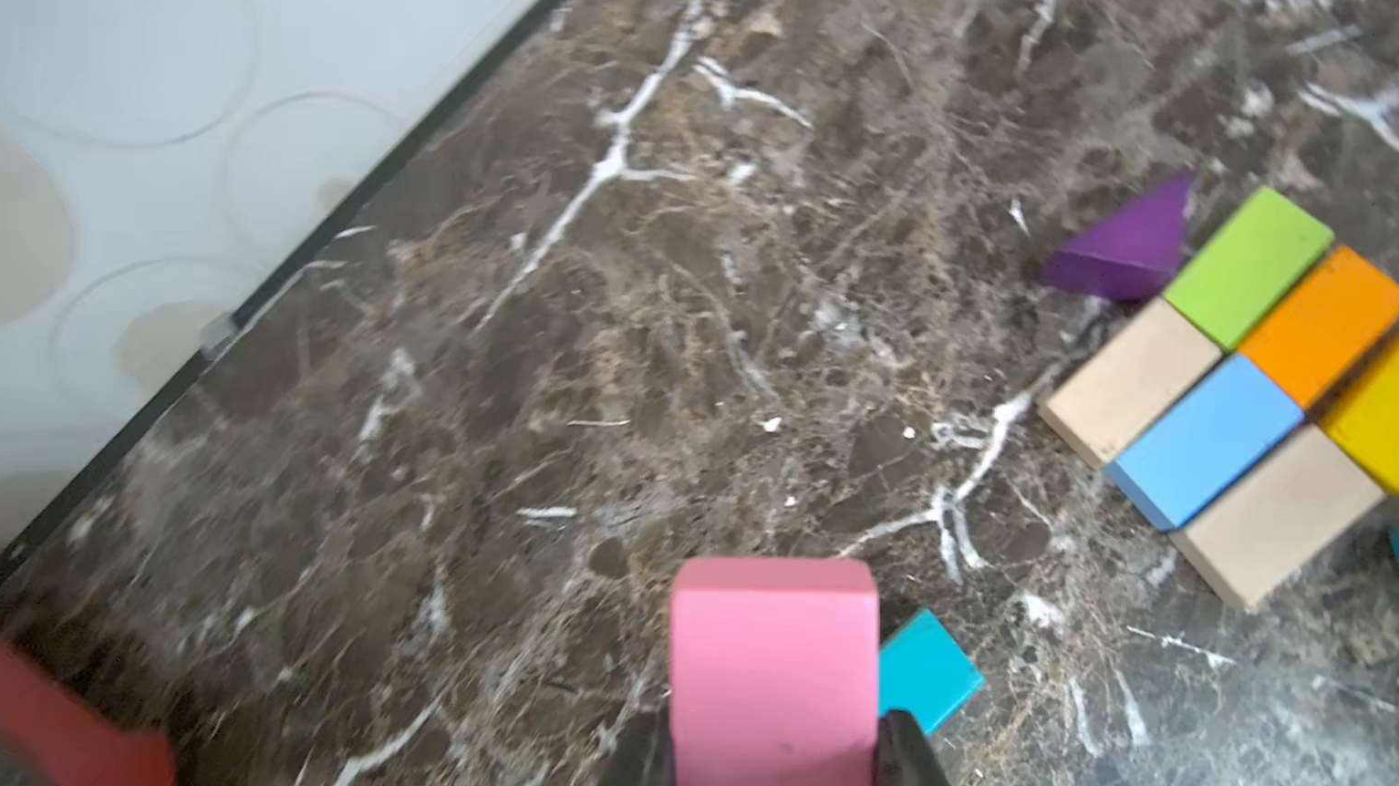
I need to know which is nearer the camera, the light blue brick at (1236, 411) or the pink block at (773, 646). the pink block
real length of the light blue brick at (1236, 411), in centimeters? ~6.4 centimeters
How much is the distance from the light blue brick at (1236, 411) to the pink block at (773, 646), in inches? ~8.5 inches
